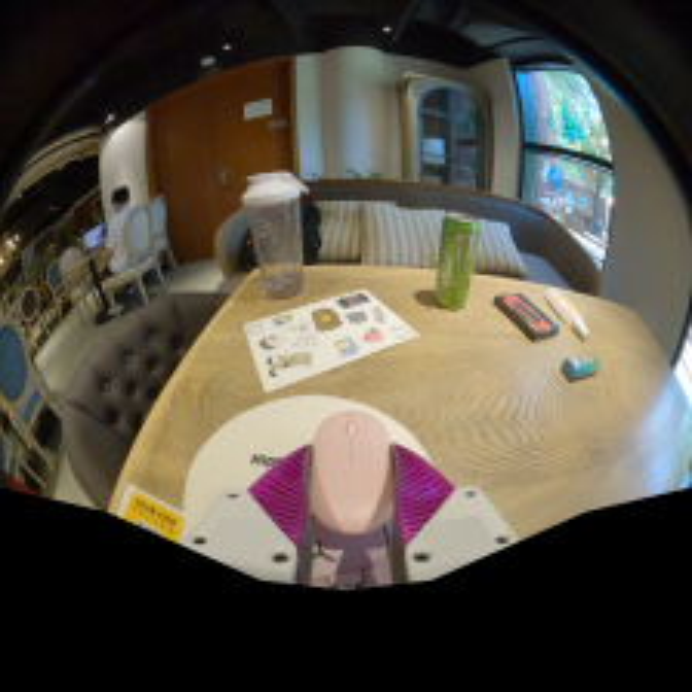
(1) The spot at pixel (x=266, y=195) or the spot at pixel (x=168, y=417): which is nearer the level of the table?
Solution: The spot at pixel (x=168, y=417)
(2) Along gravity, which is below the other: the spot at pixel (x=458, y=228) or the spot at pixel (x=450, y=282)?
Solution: The spot at pixel (x=450, y=282)
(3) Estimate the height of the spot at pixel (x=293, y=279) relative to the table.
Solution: 35 mm
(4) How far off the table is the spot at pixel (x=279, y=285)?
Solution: 31 mm
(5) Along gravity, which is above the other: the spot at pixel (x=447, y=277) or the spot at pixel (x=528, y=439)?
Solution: The spot at pixel (x=447, y=277)
